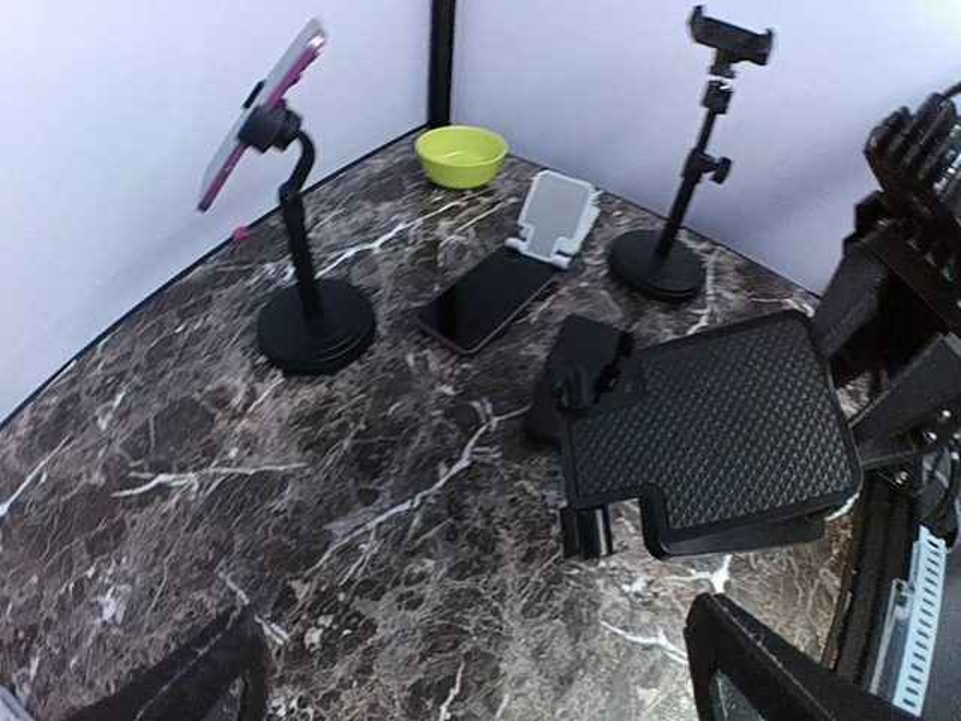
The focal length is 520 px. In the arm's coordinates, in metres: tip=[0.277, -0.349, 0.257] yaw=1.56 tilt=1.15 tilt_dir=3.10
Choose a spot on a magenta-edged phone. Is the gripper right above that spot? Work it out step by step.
Magenta-edged phone: at (305, 48)
Going straight down, the gripper lands at: (453, 708)
Offset right in the image ≈ -0.099 m
Offset up in the image ≈ 0.285 m
Image right, in the arm's axes = (cos(yaw), sin(yaw)) = (cos(1.56), sin(1.56)) = (0.011, 1.000)
Image up, in the arm's axes = (-sin(yaw), cos(yaw)) = (-1.000, 0.011)
Move = offset right × image right + offset up × image up = -0.099 × (0.011, 1.000) + 0.285 × (-1.000, 0.011) = (-0.286, -0.096) m
New position = tip + move = (0.277, -0.349) + (-0.286, -0.096) = (-0.009, -0.445) m
Distance to move = √((-0.286)² + (-0.096)²) = 0.302 m
Lined up (within 0.02 m)? 0.302 ≥ 0.02, so no
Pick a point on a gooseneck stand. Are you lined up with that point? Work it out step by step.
Gooseneck stand: at (319, 323)
Going straight down, the gripper lands at: (453, 708)
Offset right in the image ≈ -0.125 m
Offset up in the image ≈ 0.304 m
Image right, in the arm's axes = (cos(yaw), sin(yaw)) = (cos(1.56), sin(1.56)) = (0.011, 1.000)
Image up, in the arm's axes = (-sin(yaw), cos(yaw)) = (-1.000, 0.011)
Move = offset right × image right + offset up × image up = -0.125 × (0.011, 1.000) + 0.304 × (-1.000, 0.011) = (-0.305, -0.122) m
New position = tip + move = (0.277, -0.349) + (-0.305, -0.122) = (-0.028, -0.471) m
Distance to move = √((-0.305)² + (-0.122)²) = 0.328 m
Lined up (within 0.02 m)? 0.328 ≥ 0.02, so no
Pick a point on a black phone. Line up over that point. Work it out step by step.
Black phone: at (472, 311)
Going straight down, the gripper lands at: (453, 708)
Offset right in the image ≈ 0.012 m
Offset up in the image ≈ 0.335 m
Image right, in the arm's axes = (cos(yaw), sin(yaw)) = (cos(1.56), sin(1.56)) = (0.011, 1.000)
Image up, in the arm's axes = (-sin(yaw), cos(yaw)) = (-1.000, 0.011)
Move = offset right × image right + offset up × image up = 0.012 × (0.011, 1.000) + 0.335 × (-1.000, 0.011) = (-0.335, 0.016) m
New position = tip + move = (0.277, -0.349) + (-0.335, 0.016) = (-0.058, -0.333) m
Distance to move = √((-0.335)² + 0.016²) = 0.335 m
Lined up already (within 0.02 m)? 0.335 ≥ 0.02, so no
